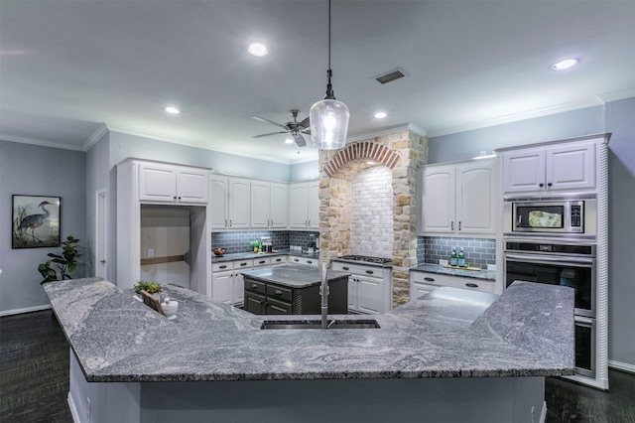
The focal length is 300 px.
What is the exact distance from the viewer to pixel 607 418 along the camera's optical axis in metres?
2.43

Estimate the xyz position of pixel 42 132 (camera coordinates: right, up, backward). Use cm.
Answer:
(-425, 122, -464)

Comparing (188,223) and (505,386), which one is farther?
(188,223)

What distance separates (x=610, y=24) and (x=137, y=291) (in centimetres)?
386

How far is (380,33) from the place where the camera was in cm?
216

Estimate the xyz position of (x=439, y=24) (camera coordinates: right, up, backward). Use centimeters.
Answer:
(83, 128, -206)

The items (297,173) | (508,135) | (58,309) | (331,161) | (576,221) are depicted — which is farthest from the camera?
(297,173)

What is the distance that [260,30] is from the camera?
2.12 metres

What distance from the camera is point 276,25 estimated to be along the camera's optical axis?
6.80ft

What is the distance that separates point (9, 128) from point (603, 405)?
7852 millimetres

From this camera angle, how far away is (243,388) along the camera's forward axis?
1.19 m

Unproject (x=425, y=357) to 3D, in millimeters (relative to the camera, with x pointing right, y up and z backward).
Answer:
(409, -556, -1142)

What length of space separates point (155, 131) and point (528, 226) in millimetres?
5154

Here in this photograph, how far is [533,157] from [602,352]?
6.59 ft

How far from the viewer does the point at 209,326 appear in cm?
156

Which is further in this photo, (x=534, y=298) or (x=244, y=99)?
(x=244, y=99)

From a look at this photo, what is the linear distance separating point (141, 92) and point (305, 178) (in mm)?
3794

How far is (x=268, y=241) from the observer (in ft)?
20.1

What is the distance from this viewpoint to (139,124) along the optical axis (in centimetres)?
426

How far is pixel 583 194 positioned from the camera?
9.73 feet

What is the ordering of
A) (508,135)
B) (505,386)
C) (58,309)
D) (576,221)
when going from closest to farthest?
(505,386), (58,309), (576,221), (508,135)

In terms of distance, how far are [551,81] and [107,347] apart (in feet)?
13.2
